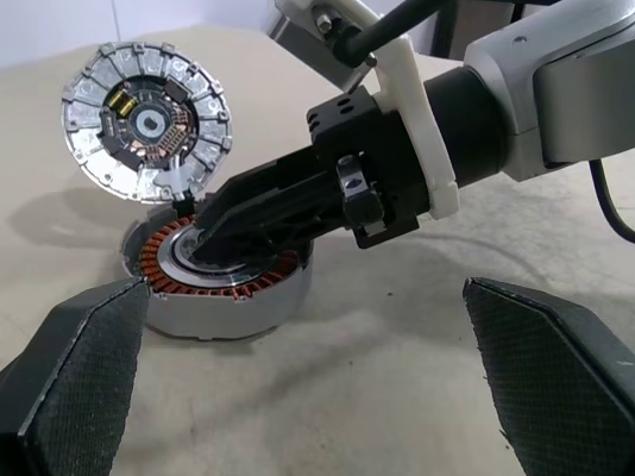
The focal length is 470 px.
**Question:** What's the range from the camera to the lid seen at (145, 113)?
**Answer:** 25.2 cm

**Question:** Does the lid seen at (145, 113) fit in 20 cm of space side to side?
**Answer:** yes

